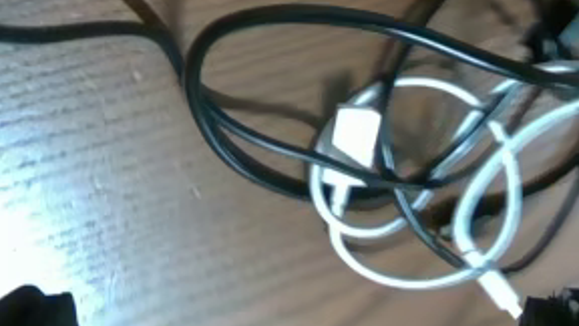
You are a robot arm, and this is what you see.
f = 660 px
- viewer distance to the spot at <5, 91>: 0.150m
- distance from camera to the spot at <103, 75>: 0.161m
- the spot at <541, 11> depth estimate: 0.239m
- Distance (the spot at <103, 75>, the spot at <13, 113>): 0.023m
- the spot at <13, 113> distance from lens: 0.153m
- line length the spot at <541, 11> to the spot at <212, 87>: 0.136m
- camera depth of the spot at <288, 19>: 0.183m
- viewer distance to the spot at <523, 51>: 0.244m
